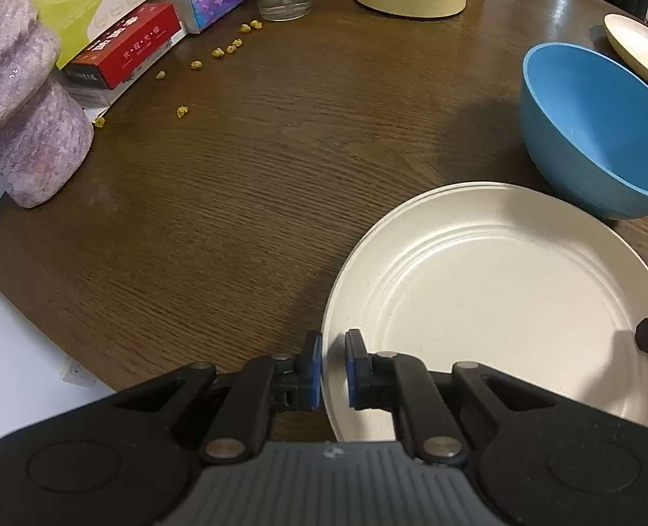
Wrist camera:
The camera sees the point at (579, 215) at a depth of 18.0cm.
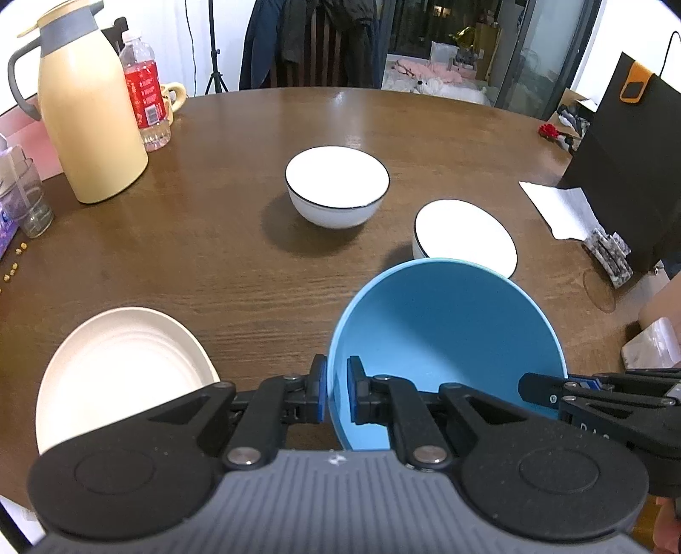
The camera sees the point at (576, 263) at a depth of 38.7cm.
